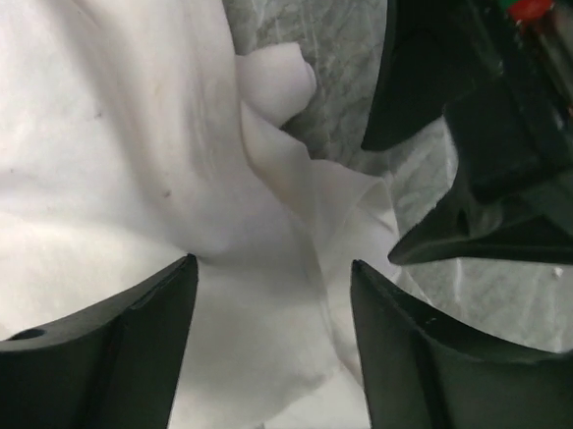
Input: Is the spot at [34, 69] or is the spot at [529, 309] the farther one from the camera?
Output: The spot at [529, 309].
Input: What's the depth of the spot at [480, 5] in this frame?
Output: Roughly 2.9 inches.
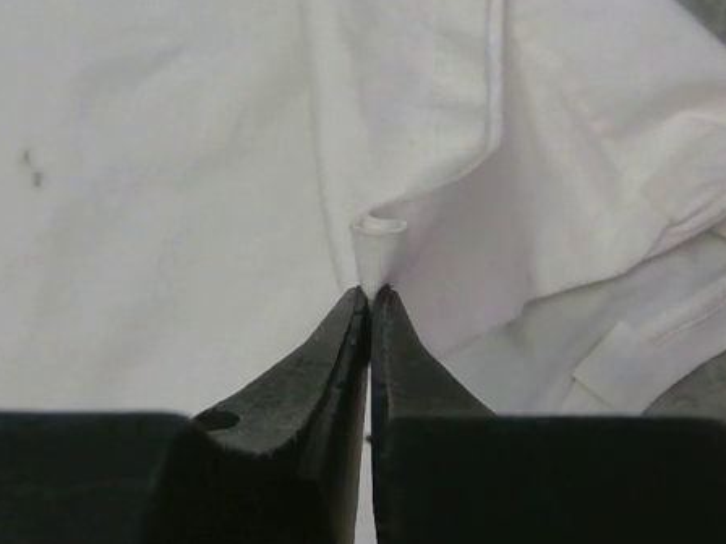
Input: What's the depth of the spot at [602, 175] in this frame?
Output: Roughly 9.7 inches.
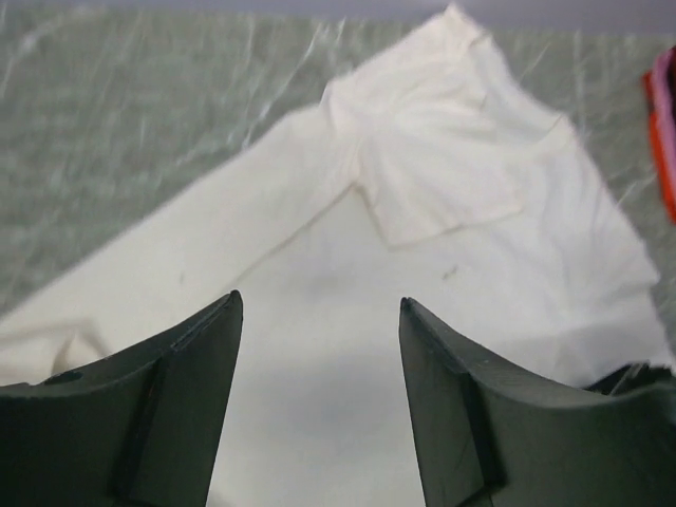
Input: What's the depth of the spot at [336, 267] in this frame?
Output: Roughly 15.7 inches.
